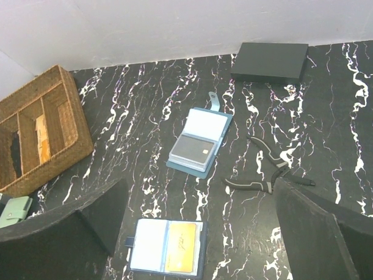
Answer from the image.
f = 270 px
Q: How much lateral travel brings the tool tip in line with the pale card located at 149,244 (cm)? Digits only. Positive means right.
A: -10.3
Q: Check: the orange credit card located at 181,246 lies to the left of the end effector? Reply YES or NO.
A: YES.
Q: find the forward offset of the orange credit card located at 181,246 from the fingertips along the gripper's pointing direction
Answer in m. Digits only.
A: 0.098
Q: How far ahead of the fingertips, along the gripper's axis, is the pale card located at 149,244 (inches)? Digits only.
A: 4.3
